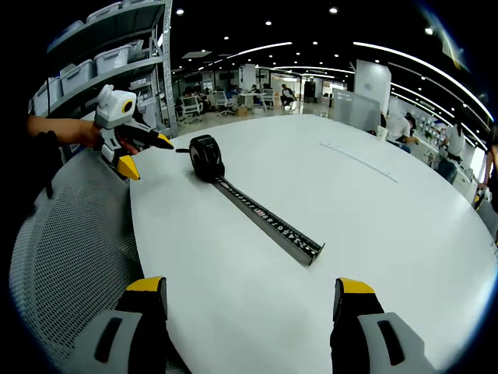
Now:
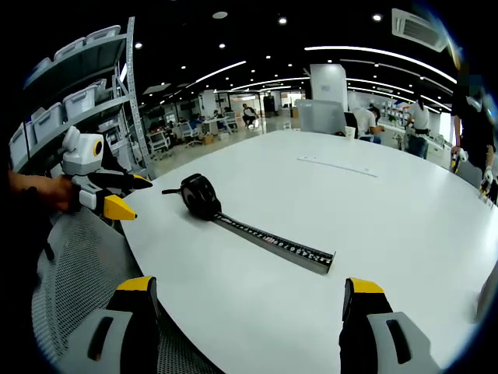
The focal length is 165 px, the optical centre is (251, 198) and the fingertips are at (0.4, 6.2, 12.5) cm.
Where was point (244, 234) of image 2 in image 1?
[238, 203]
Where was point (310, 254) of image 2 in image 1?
[297, 239]
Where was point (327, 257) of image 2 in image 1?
[314, 247]
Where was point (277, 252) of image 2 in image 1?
[264, 228]
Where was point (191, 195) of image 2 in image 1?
[196, 154]
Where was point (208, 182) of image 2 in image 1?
[214, 143]
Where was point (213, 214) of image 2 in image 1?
[214, 177]
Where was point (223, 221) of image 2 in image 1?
[222, 186]
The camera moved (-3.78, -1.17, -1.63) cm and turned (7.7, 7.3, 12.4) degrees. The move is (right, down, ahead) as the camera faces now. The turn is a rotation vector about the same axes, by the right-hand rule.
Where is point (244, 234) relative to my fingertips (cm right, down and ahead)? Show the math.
Match in image 1: (238, 203)
Lens distortion: small
Corrected for the turn = (238, 203) rotated by (-7.7, -7.3, -12.4) degrees = (220, 231)
Parallax in x = 220 − 244 = -24 px
Pixels from centre = 220 − 251 = -31 px
Depth = (focal length × move right − pixels from centre × move ahead) / parallax = (165 × (-3.78) − (-31) × (-1.63)) / (-24) = (-623.7 − 50.53) / (-24) = -674.23 / (-24) = 28.1 cm
Right of the camera ≈ -1.1 cm
Down from the camera ≈ 6.3 cm
Offset = (right, down, depth) − fingertips = (-1.1, 6.3, 28.1) − (0.4, 6.2, 12.5) = (-1.5, 0.1, 15.6) cm
Would closing now pinch that exact spot? no
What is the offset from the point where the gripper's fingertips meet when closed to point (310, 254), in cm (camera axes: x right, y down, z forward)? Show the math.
Match in image 1: (297, 239)
Lens distortion: too large to triangulate
Depth by eye ≈ 21.2 cm
Right of the camera ≈ 8.4 cm
Down from the camera ≈ 7.8 cm
Offset = (right, down, depth) − fingertips = (8.4, 7.8, 21.2) − (0.4, 6.2, 12.5) = (8.0, 1.6, 8.7) cm
Would closing now pinch that exact spot? no
